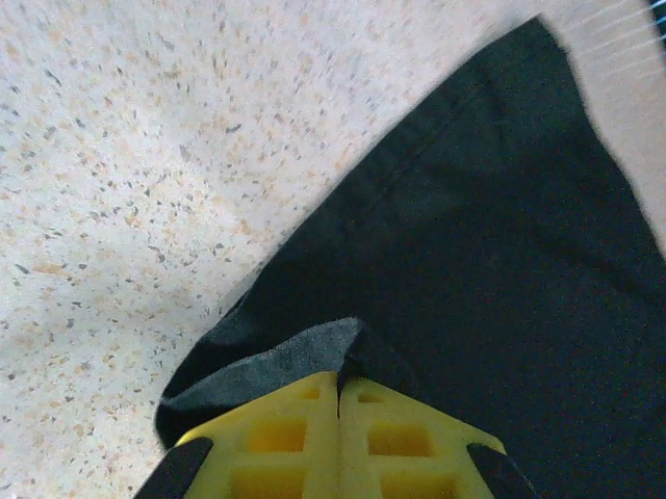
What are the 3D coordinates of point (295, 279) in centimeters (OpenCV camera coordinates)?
(-1.8, 1.4, 19.5)

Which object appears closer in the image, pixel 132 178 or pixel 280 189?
pixel 132 178

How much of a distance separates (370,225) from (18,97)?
0.16 metres

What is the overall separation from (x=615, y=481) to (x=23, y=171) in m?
0.46

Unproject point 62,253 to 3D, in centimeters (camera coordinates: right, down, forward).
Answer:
(-9.9, 0.2, 14.8)

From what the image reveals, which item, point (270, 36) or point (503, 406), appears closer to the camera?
point (270, 36)

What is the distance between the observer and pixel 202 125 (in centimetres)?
17.6

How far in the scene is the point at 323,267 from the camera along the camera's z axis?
20.3 centimetres

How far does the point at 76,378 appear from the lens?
14.8cm

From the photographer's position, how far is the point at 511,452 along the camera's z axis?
27.4 cm

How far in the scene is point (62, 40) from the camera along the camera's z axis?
150mm

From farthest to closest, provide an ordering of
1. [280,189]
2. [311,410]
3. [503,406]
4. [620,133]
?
[620,133] → [503,406] → [280,189] → [311,410]

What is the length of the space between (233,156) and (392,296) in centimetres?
11.3

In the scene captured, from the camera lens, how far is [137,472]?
0.516 feet

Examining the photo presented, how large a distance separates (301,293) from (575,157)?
0.856 ft

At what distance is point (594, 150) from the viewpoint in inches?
13.13

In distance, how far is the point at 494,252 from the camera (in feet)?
0.89

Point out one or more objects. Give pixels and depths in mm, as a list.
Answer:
- plain black soft fabric t-shirt (489, 260): 269 mm
- speckled beige tabletop (156, 156): 166 mm
